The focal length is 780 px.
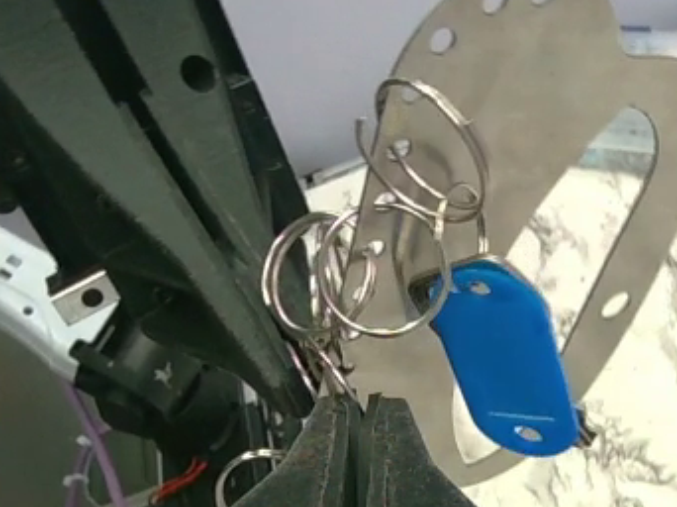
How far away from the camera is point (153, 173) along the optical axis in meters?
0.178

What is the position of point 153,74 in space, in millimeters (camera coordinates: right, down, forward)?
(-42, -41, 185)

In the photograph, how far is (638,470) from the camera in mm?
473

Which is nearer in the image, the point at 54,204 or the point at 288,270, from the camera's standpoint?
the point at 288,270

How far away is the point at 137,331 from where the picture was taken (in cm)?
50.8

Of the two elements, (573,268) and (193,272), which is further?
(573,268)

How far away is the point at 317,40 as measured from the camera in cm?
72.3

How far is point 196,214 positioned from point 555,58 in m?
0.086

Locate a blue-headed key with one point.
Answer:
(507, 357)

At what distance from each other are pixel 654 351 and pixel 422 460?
47.1 centimetres

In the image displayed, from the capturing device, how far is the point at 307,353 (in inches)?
6.52

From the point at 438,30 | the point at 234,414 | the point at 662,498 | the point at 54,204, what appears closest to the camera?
the point at 438,30

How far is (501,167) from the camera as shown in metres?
0.160

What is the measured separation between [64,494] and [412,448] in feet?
1.927

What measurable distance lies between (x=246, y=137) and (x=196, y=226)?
1.98 inches

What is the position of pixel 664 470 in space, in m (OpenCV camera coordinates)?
(0.206, 0.137, 0.467)

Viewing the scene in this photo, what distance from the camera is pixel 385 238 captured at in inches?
6.29

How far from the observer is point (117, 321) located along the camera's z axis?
1.658ft
